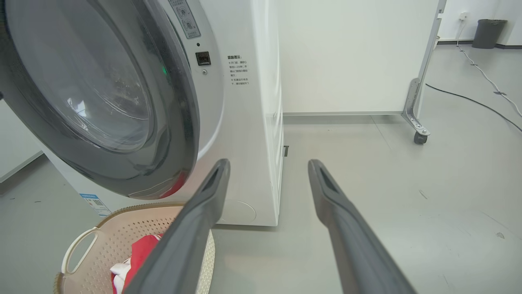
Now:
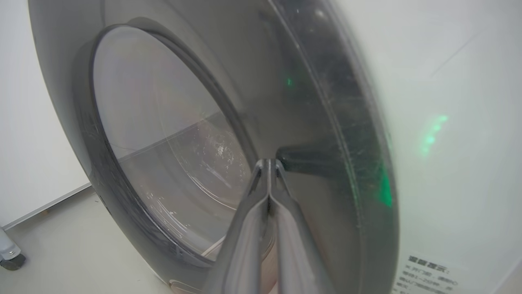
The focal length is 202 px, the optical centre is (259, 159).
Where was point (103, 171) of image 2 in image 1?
[40, 109]
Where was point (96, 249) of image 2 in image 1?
[35, 227]
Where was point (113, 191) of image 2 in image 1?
[52, 125]
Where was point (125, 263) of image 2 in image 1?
[72, 225]
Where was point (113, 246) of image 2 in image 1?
[52, 219]
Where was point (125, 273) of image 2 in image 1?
[75, 231]
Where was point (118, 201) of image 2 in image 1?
[59, 133]
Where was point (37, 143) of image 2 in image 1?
out of view
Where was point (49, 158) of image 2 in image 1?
out of view
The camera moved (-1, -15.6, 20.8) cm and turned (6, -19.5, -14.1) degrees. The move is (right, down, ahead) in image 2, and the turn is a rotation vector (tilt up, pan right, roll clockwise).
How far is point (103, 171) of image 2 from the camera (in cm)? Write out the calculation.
In image 1: (40, 109)
Lens distortion: too large to triangulate
Depth ≈ 31.0 cm
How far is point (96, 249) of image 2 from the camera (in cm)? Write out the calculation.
In image 1: (35, 227)
Lens distortion: too large to triangulate
Depth ≈ 67.8 cm
